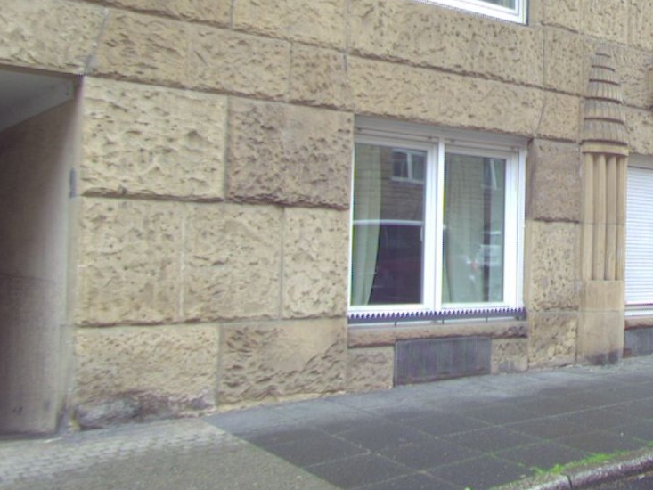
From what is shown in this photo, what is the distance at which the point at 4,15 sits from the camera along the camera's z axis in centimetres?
600

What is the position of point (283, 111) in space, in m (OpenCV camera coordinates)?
(-0.30, -0.98, 6.93)

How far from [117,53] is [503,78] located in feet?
11.4

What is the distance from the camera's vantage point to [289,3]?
22.9 feet

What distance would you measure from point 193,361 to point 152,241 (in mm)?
870

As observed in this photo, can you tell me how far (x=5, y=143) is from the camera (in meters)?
8.17

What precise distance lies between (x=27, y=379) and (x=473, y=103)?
4.21 m

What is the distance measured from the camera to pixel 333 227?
719 centimetres

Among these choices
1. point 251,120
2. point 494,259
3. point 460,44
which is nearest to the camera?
point 251,120

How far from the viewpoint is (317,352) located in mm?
7132

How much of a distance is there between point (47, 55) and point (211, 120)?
3.75 ft

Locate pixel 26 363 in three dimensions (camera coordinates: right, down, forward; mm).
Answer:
(-2232, 870, 7358)

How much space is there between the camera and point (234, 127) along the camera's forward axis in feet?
22.1

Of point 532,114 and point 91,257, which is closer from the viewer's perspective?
point 91,257

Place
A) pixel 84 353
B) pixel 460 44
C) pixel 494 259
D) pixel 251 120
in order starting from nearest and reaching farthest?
1. pixel 84 353
2. pixel 251 120
3. pixel 460 44
4. pixel 494 259

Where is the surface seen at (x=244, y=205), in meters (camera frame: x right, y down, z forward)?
(-0.58, -0.28, 6.80)

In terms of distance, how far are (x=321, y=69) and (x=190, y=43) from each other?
3.45 ft

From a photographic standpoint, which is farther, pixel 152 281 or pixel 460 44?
pixel 460 44

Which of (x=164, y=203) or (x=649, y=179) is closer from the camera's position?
(x=164, y=203)

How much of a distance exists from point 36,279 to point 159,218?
1229 mm

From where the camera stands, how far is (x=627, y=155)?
8.83m

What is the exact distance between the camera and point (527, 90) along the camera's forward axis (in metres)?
8.18

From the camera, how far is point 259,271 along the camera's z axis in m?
6.89
